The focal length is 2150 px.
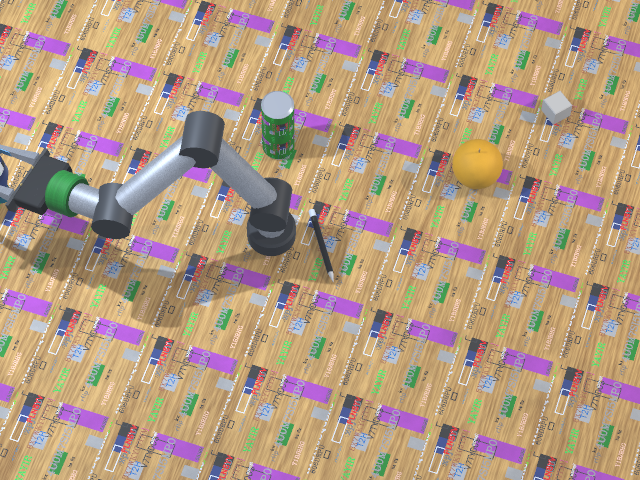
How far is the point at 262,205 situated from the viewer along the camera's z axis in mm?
3342

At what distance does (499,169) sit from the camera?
11.388ft

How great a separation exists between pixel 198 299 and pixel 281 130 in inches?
11.96

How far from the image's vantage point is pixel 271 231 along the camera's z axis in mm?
3388

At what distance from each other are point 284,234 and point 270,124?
17.8 centimetres

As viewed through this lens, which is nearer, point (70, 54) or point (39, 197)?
point (39, 197)

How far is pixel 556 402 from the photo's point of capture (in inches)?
131.14

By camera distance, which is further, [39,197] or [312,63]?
[312,63]

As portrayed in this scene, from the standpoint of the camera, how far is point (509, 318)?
133.88 inches

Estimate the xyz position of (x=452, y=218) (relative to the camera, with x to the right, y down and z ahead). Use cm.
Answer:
(21.5, -3.5, 348.7)

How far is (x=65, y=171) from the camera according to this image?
3.306 metres

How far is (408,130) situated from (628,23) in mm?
438

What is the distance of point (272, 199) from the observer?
3.346 metres

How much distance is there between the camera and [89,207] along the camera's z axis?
3264 millimetres

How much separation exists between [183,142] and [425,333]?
1.653 ft

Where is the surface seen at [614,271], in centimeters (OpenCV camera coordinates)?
(47.2, 5.0, 344.2)

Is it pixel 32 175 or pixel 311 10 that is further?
pixel 311 10

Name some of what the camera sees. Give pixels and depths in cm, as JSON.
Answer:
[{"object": "pen", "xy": [321, 243], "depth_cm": 345.1}]
